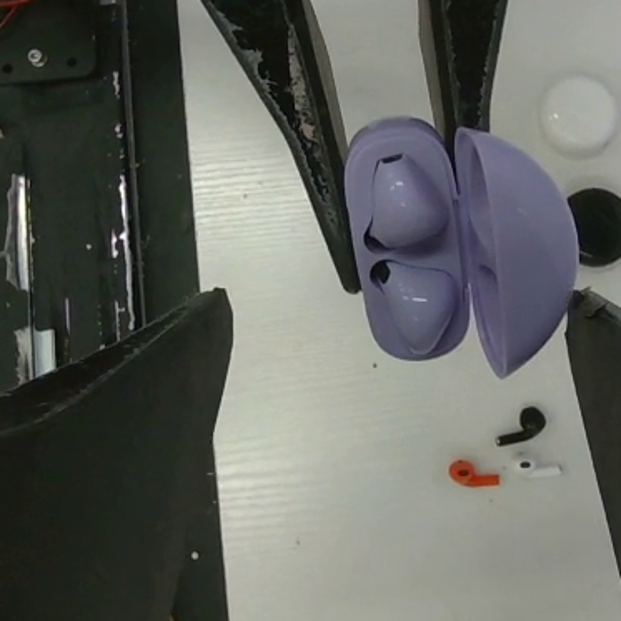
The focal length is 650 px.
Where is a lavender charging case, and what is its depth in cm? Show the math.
Pixel: (481, 235)
Opposite edges: (349, 228), (575, 270)
Size in pixels = sqrt((575 - 349)^2 + (270 - 228)^2) = 230 px
Real size: about 4.2 cm
Distance from the camera = focal length * real size / size in pixels = 650 * 4.2 / 230 = 11.9 cm
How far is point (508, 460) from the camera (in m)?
0.391
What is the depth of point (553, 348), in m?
0.403
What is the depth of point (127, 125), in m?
0.414
